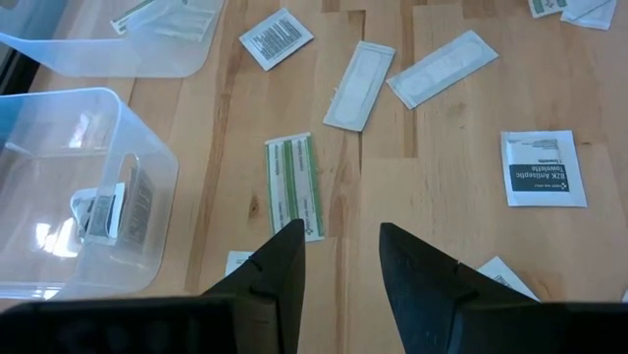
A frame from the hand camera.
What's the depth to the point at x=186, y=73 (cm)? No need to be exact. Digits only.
31
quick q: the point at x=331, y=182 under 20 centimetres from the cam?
no
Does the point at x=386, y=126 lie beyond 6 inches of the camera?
yes
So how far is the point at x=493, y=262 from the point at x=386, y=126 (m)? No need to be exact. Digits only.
0.12
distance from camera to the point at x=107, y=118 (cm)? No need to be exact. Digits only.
31
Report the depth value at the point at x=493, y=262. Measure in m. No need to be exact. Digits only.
0.21
